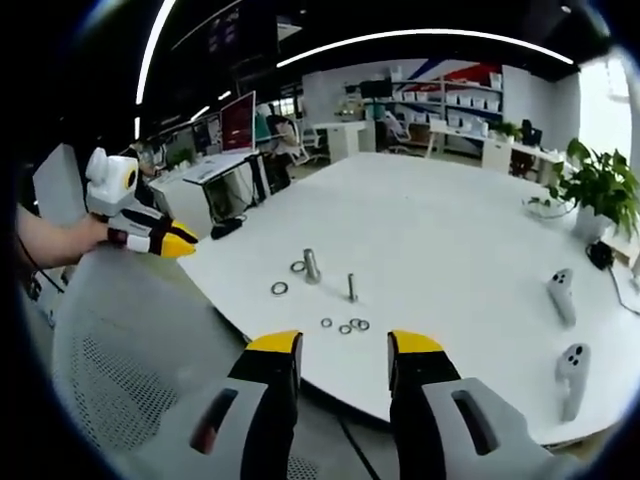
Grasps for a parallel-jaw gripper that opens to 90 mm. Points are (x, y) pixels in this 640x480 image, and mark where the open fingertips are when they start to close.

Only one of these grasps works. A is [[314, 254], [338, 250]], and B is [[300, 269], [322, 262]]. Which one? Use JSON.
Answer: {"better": "B", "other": "misses"}

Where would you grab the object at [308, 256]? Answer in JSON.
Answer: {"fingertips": [[298, 266], [323, 262]]}

